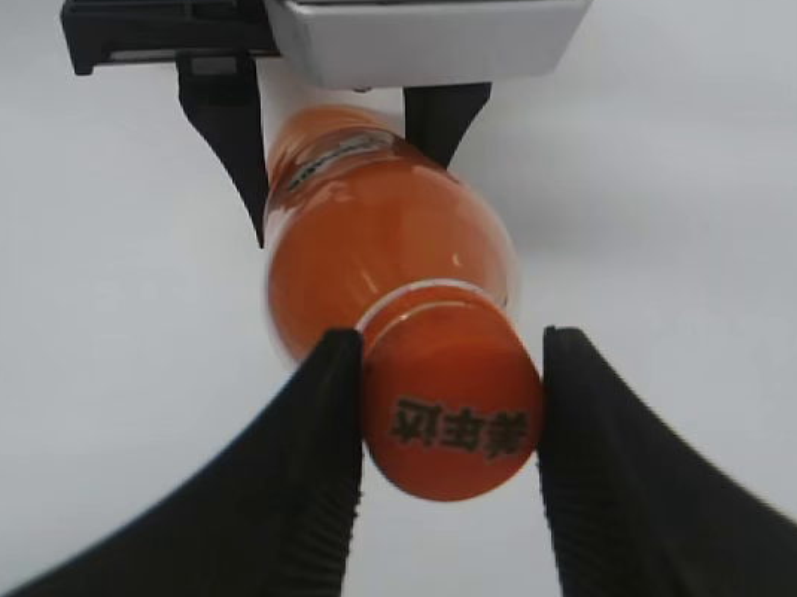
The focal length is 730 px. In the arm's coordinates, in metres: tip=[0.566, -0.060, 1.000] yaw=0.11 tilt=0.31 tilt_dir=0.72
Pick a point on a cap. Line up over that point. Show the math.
Cap: pixel (447, 417)
Spot straight below the gripper: (455, 389)
Gap right in the picture ≈ -0.005 m
Gap up in the picture ≈ 0.003 m
Picture right, in the arm's axes = (cos(yaw), sin(yaw)) = (cos(0.11), sin(0.11)) = (0.994, 0.110)
Picture up, in the arm's axes = (-sin(yaw), cos(yaw)) = (-0.110, 0.994)
Move = gap right × picture right + gap up × picture up = -0.005 × (0.994, 0.110) + 0.003 × (-0.110, 0.994) = (-0.005, 0.002) m
Goal = tip + move = (0.566, -0.060) + (-0.005, 0.002) = (0.561, -0.058) m
Distance to move = √((-0.005)² + 0.002²) = 0.005 m
Already lined up (within 0.02 m)? 0.005 < 0.02, so yes
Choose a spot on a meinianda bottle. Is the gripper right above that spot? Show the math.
Meinianda bottle: pixel (373, 238)
Spot straight below the gripper: (455, 389)
Gap right in the picture ≈ -0.008 m
Gap up in the picture ≈ 0.019 m
Picture right, in the arm's axes = (cos(yaw), sin(yaw)) = (cos(0.11), sin(0.11)) = (0.994, 0.110)
Picture up, in the arm's axes = (-sin(yaw), cos(yaw)) = (-0.110, 0.994)
Move = gap right × picture right + gap up × picture up = -0.008 × (0.994, 0.110) + 0.019 × (-0.110, 0.994) = (-0.010, 0.018) m
Goal = tip + move = (0.566, -0.060) + (-0.010, 0.018) = (0.556, -0.042) m
Distance to move = √((-0.010)² + 0.018²) = 0.021 m
Lined up (within 0.02 m)? 0.021 ≥ 0.02, so no
